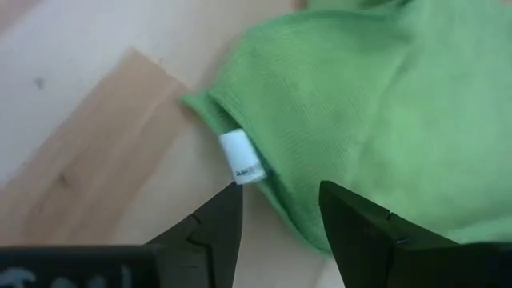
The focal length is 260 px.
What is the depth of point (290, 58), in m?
0.128
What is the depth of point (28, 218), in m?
0.089
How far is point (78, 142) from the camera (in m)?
0.097
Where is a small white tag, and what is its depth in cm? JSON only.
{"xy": [242, 163], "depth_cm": 11.2}
